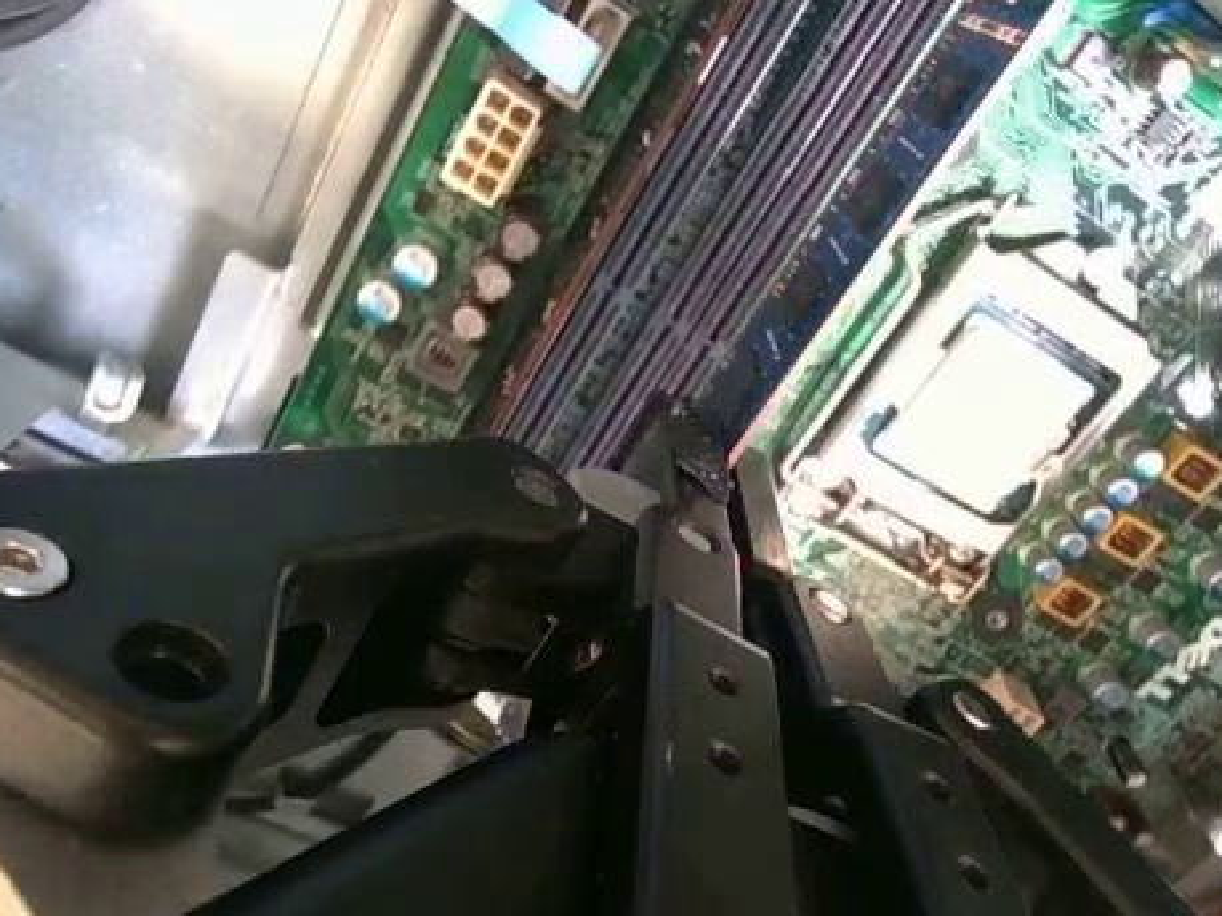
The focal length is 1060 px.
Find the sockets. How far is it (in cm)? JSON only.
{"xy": [666, 185], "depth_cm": 17.9}
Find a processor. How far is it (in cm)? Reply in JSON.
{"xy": [981, 414], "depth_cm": 20.5}
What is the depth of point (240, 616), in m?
0.075
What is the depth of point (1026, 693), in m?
0.240
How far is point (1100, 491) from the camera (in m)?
0.214
